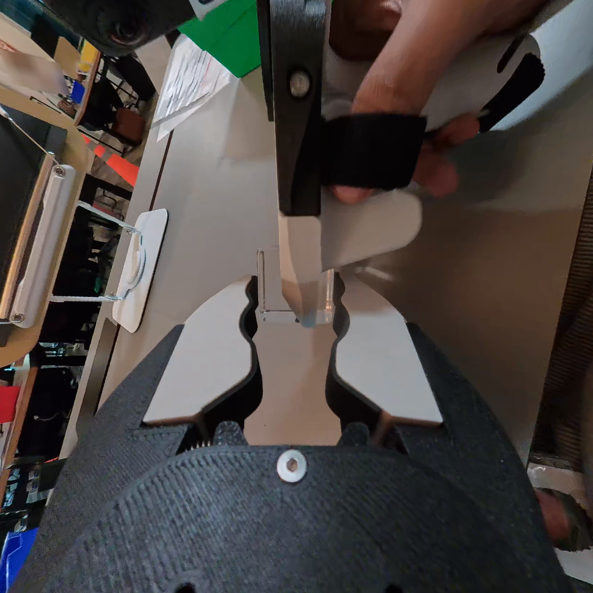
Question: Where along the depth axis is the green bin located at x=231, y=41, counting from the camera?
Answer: Somewhere near 29.5 centimetres.

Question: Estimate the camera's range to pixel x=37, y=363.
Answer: Roughly 135.1 centimetres from the viewpoint.

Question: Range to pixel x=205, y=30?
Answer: 28.6 centimetres or so.

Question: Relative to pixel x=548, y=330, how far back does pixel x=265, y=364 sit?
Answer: That's about 10.8 centimetres.

